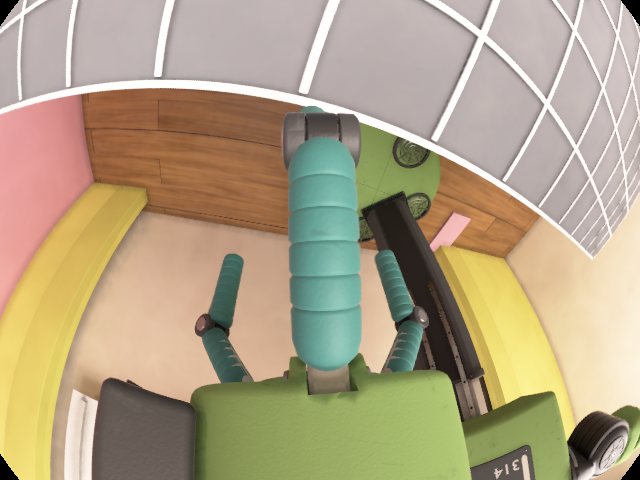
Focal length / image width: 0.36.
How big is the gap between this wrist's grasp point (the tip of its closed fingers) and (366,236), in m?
0.827

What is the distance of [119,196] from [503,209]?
2219mm

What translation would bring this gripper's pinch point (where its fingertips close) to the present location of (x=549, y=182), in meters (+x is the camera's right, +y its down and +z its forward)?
(0.282, -0.059, 0.044)

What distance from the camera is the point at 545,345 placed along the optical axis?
37.05 inches

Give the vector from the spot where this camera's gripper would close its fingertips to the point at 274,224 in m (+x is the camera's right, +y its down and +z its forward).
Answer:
(-0.225, -0.069, 1.030)

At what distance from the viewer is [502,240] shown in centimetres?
139.9

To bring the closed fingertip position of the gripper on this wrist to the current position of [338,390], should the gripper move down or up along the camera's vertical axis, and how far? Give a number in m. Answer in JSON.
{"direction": "down", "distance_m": 0.039}

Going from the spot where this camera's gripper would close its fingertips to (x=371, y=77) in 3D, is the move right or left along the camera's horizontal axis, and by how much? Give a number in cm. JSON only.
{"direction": "right", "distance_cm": 3.8}

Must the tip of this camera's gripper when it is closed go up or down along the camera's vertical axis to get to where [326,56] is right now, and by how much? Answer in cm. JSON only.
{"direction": "up", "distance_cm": 10.0}

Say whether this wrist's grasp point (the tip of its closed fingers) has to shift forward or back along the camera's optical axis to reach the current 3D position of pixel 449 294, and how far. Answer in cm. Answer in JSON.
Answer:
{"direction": "forward", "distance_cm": 37.0}

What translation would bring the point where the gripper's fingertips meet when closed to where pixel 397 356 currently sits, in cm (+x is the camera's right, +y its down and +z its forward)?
(4.1, 6.2, -3.9)

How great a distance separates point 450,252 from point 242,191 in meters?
1.259

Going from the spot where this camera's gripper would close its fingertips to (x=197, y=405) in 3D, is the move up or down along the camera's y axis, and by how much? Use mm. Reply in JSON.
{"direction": "down", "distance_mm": 47}

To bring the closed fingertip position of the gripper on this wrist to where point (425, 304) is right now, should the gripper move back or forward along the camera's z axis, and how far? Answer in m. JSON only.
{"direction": "forward", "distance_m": 0.378}

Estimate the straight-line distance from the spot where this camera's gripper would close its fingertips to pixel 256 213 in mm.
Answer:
1027

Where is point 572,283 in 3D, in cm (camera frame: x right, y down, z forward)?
(175.3, 30.2, 89.5)

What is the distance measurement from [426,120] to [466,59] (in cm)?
5.9

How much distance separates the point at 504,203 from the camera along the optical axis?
114.8cm

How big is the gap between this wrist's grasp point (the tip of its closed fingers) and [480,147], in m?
0.158

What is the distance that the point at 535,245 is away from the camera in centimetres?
127.0
